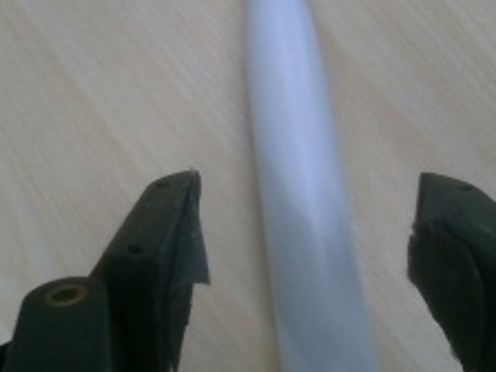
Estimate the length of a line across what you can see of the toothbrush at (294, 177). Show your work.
True size ≈ 2.4 cm
Edges: (260, 183), (339, 171)
Apparent size = √((339 − 260)² + (183 − 171)²) = 80 px
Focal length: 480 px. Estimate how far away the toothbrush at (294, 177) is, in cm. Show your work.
Distance from the camera = focal length × true size / apparent size = 480 × 2.4 / 80 = 14.4 cm
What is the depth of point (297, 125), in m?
0.15
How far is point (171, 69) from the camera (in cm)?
16.8
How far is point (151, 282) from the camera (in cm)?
6.8
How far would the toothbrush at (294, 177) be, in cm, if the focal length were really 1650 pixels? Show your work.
Distance from the camera = focal length × true size / apparent size = 1650 × 2.4 / 80 = 49.5 cm
